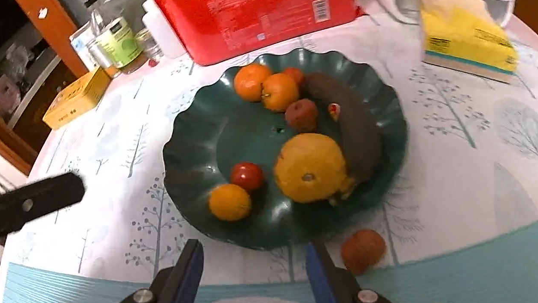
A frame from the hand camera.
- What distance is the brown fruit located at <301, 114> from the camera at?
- 0.228 meters
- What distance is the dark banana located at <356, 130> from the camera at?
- 0.201 meters
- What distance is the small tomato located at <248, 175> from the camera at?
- 0.215 meters
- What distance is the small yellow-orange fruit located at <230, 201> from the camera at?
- 0.200 meters
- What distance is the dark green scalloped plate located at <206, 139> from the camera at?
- 0.285 meters
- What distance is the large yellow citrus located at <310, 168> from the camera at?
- 0.178 meters
